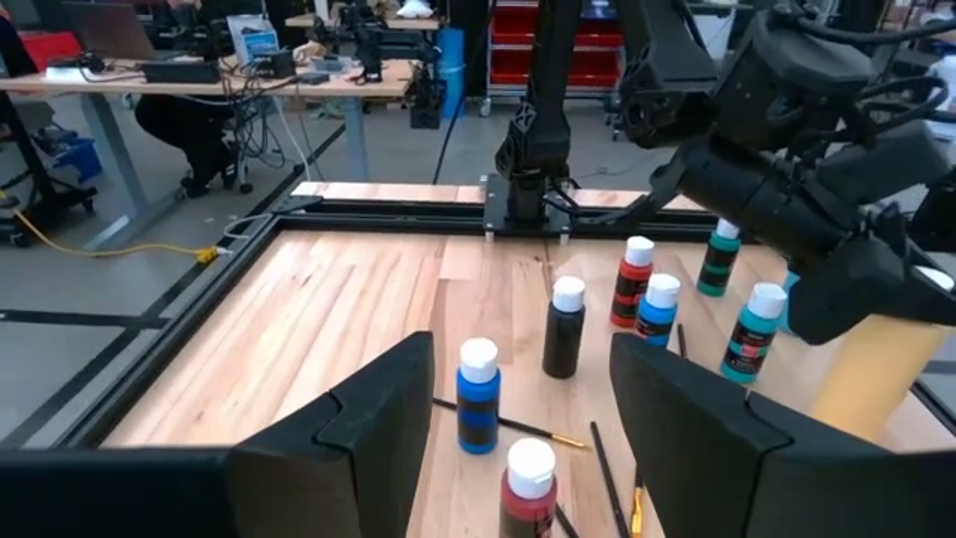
What is the remaining forward travel for the fingers to reach the white cap located at (532, 461)? Measure in centimetres. Roughly 12.5 cm.
Tell me the sideways distance I'd have to cover to line up with the white cap located at (532, 461). Measure in centimetres. Roughly 1.8 cm right.
From the hand camera, give the white cap located at (532, 461)'s vertical offset from the gripper centerline. Measure in centimetres. 13.8 cm down relative to the gripper axis.
